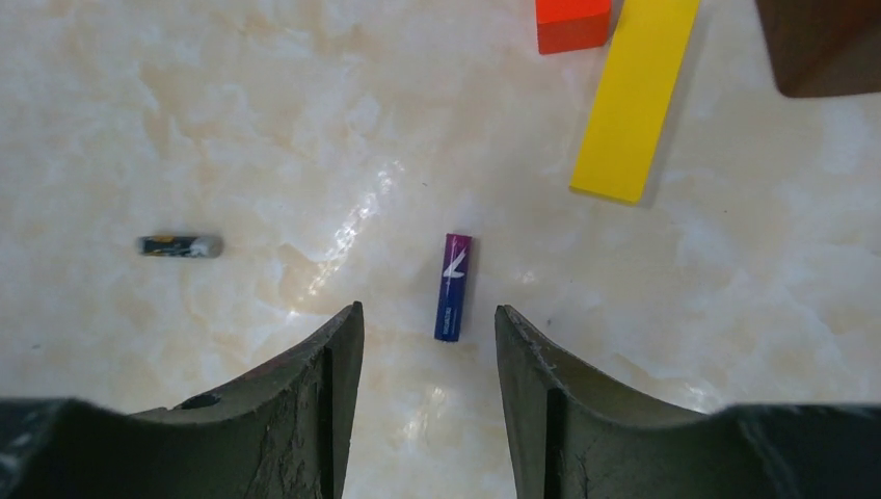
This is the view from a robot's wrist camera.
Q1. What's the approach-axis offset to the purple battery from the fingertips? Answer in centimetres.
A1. 2.4 centimeters

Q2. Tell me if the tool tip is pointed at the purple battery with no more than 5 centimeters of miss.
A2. yes

